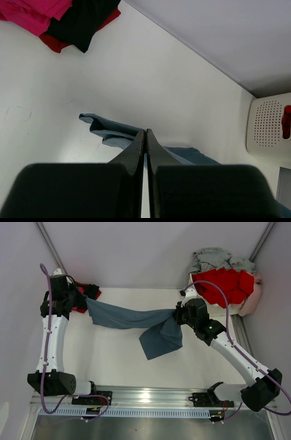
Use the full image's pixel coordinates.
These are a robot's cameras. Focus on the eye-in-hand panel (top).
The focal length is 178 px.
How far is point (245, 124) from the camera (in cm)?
70.0
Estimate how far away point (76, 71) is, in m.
0.432
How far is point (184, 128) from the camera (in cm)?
56.4
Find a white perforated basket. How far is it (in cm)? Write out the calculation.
Position in the image: (268, 125)
Opposite edges: (268, 97), (268, 161)
Size in the image = 161 - 97 = 64 px
Actual size ≈ 23.5 cm
Distance from the camera = focal length * actual size / size in the image = 178 * 23.5 / 64 = 65.4 cm
